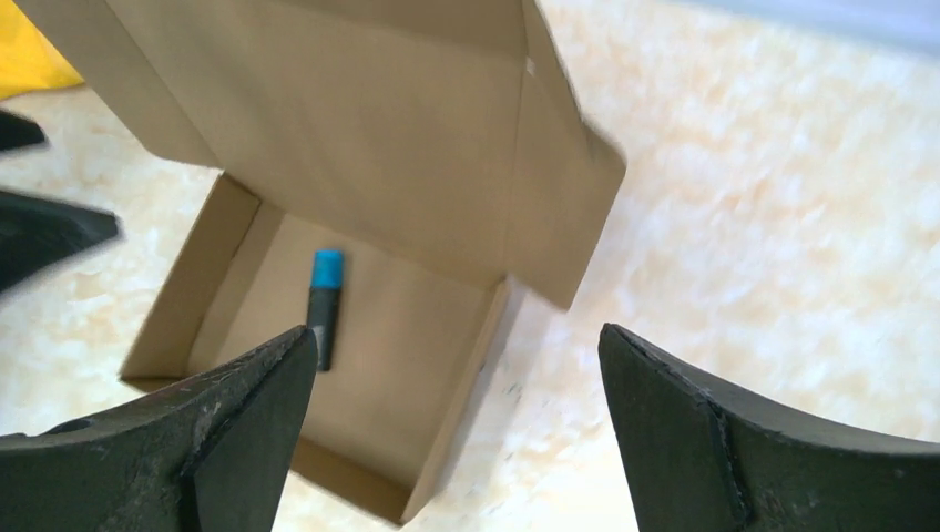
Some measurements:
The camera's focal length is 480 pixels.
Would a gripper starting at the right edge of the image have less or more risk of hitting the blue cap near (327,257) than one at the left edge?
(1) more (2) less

2

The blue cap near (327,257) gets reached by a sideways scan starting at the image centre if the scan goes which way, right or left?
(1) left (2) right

1

